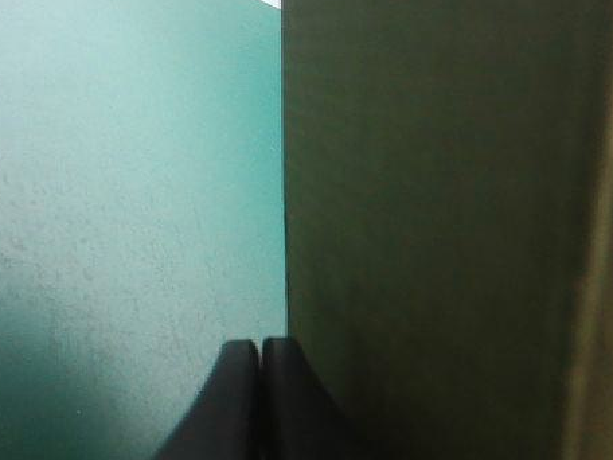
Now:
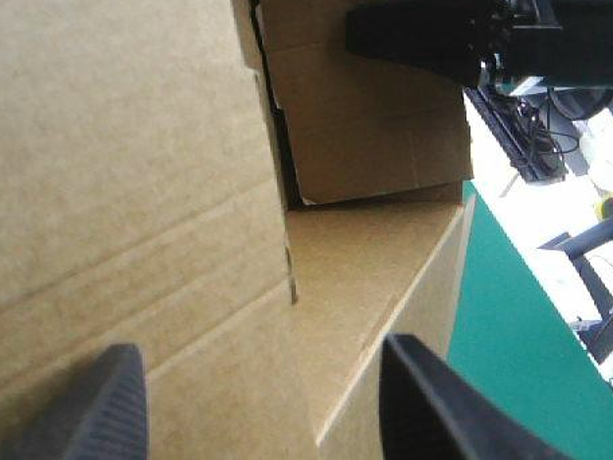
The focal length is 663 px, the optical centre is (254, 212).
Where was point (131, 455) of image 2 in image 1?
on the gripper
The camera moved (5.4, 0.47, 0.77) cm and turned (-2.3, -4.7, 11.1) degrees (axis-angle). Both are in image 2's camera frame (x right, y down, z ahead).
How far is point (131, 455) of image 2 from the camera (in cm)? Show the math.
Match in image 1: it moves with the camera, so can't triangulate
Depth by eye ≈ 10.8 cm
